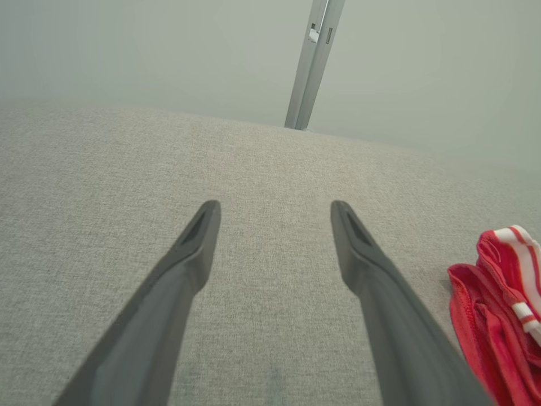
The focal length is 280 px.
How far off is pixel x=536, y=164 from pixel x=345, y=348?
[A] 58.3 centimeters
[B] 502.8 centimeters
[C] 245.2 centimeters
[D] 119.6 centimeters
[D] 119.6 centimeters
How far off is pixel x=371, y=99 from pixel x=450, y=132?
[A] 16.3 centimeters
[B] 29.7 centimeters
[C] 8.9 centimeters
[B] 29.7 centimeters
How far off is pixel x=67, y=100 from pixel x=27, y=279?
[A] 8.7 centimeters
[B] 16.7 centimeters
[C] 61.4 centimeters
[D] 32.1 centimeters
[D] 32.1 centimeters
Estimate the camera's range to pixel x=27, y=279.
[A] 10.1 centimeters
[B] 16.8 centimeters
[B] 16.8 centimeters
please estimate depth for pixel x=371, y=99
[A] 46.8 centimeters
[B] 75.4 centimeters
[B] 75.4 centimeters
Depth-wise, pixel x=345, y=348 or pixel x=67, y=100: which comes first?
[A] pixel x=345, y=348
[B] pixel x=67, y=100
[A] pixel x=345, y=348
